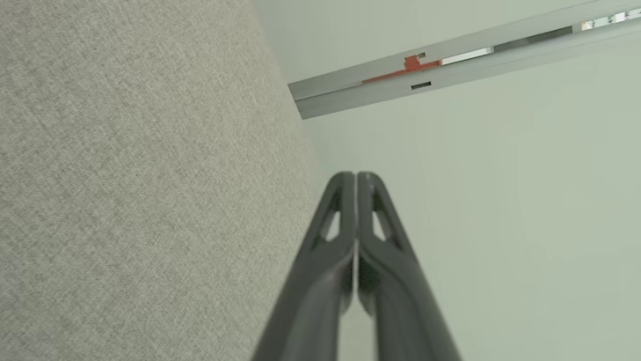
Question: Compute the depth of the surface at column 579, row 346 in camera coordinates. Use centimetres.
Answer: Maybe 105.7 centimetres.

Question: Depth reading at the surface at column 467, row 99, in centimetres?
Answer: Roughly 74.1 centimetres from the viewpoint.

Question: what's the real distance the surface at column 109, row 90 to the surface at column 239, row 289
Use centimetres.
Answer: That's roughly 14.4 centimetres.

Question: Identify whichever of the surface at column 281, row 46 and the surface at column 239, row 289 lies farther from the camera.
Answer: I'd go with the surface at column 281, row 46.

